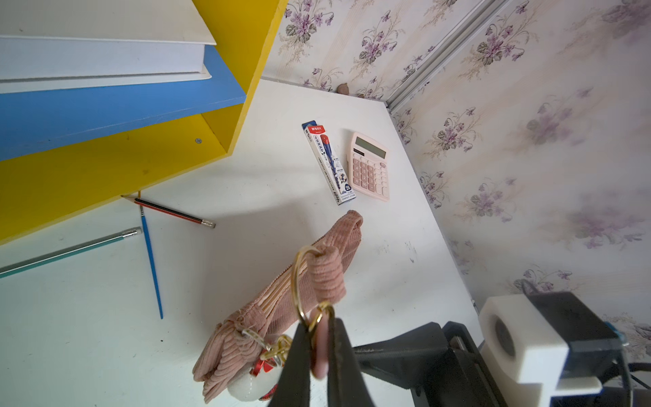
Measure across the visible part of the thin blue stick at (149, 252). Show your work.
True size ≈ 14.0 cm
Opposite edges: (140, 206), (163, 317)
Size in the image = √((163 − 140)² + (317 − 206)²) = 113 px
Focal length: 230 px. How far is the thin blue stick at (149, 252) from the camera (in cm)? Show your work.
Distance = focal length × true size / size in the image = 230 × 14.0 / 113 = 28.5 cm
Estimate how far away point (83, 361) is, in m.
0.237
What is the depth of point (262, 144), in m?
0.454
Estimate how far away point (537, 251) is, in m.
0.575
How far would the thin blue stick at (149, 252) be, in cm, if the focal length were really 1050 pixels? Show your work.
Distance = focal length × true size / size in the image = 1050 × 14.0 / 113 = 130.1 cm
